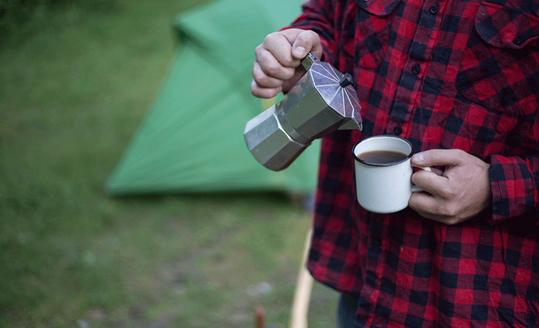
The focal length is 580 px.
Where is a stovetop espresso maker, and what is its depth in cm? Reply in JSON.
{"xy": [304, 115], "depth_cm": 75.6}
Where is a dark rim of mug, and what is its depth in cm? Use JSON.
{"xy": [384, 164], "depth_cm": 73.5}
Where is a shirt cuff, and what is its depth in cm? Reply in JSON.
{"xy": [511, 188], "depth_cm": 73.6}
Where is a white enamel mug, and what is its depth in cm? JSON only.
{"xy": [384, 175], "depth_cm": 74.6}
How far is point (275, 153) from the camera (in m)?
0.81
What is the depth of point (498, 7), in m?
0.73
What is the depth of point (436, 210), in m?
0.74
